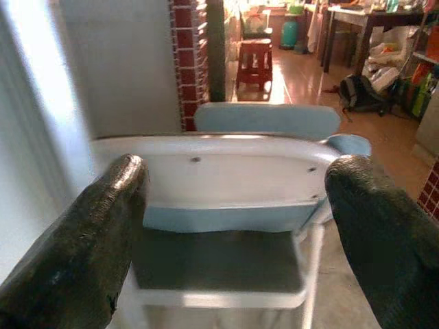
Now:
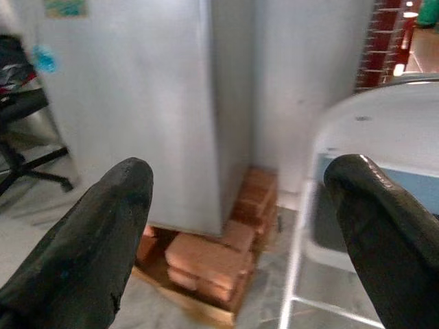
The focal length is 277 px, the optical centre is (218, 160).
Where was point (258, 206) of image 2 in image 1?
hidden
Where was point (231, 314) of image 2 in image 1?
out of view
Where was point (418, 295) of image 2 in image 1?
on the gripper
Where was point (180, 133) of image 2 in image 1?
out of view
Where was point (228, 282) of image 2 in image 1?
out of view
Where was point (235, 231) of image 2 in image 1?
hidden
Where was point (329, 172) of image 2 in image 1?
on the gripper
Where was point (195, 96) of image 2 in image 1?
out of view
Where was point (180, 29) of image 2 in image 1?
out of view
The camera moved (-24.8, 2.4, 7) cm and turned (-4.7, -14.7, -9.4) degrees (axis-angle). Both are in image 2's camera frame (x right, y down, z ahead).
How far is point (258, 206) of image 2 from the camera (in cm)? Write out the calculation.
In image 1: hidden, so can't triangulate
Depth by eye: about 90.8 cm
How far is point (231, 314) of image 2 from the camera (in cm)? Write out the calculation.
In image 1: out of view, so can't triangulate
Depth by eye: about 75.6 cm
